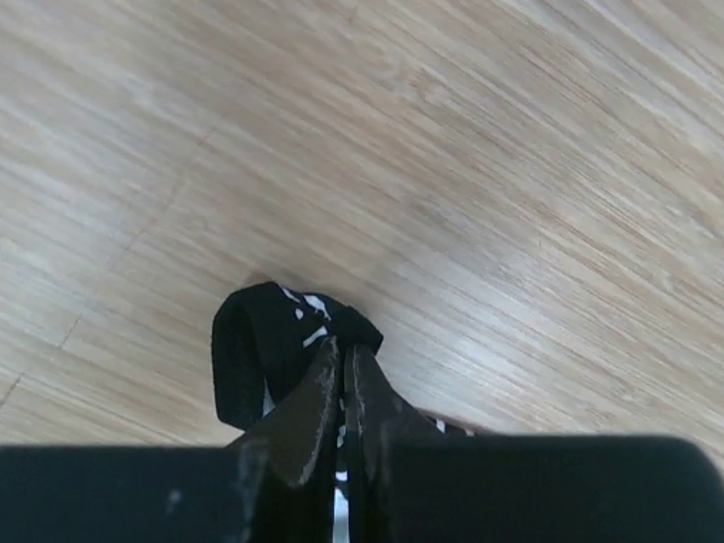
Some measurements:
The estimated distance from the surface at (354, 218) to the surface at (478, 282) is 0.039 m.
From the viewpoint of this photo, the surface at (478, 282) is 0.154 m away.
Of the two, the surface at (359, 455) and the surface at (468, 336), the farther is the surface at (468, 336).
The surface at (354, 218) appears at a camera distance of 0.146 m.
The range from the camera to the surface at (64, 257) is 0.142 m.
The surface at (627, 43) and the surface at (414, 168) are 0.061 m apart.
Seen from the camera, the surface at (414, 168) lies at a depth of 0.144 m.
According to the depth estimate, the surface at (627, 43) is 0.139 m from the camera.
